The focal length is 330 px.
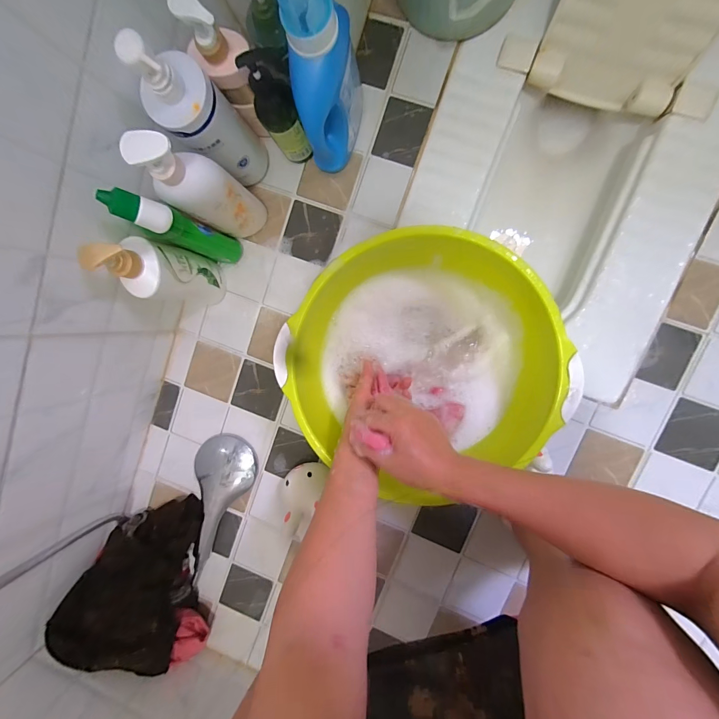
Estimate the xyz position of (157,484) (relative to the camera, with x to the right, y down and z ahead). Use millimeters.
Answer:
(-418, 259, 692)

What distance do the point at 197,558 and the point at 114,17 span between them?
2.762 ft

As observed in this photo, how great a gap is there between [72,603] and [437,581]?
703mm

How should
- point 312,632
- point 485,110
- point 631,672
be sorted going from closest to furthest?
point 631,672, point 312,632, point 485,110

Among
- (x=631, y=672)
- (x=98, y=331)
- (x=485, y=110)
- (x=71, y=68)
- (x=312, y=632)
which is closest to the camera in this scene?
(x=631, y=672)

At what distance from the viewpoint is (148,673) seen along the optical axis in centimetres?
61.1

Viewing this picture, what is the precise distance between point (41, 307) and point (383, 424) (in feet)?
1.400

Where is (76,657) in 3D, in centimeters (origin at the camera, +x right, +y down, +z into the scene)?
(-51.2, 53.9, 60.5)

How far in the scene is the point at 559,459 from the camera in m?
0.562

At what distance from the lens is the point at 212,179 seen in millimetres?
433

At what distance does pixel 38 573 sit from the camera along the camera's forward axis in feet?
1.824

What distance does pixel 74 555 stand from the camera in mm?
618

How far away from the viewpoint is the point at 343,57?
413 mm

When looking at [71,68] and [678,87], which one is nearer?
[71,68]

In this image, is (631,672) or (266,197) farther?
(266,197)

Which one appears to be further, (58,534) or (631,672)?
(58,534)

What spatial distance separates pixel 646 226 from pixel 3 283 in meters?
0.853

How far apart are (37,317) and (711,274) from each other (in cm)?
93.4

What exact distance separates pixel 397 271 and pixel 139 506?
72.6cm

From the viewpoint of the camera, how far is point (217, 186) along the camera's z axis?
1.455ft

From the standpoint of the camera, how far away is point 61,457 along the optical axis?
0.512m

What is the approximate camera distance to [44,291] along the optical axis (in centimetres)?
39.3

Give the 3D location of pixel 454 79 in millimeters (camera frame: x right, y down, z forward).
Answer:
(153, -448, 536)
